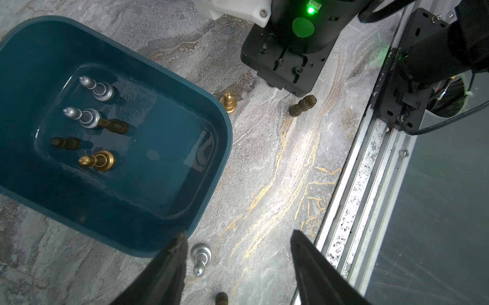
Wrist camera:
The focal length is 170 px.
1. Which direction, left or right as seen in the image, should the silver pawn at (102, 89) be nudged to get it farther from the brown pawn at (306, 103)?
left
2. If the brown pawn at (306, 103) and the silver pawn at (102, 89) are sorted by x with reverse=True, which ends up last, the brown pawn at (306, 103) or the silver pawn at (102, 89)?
the silver pawn
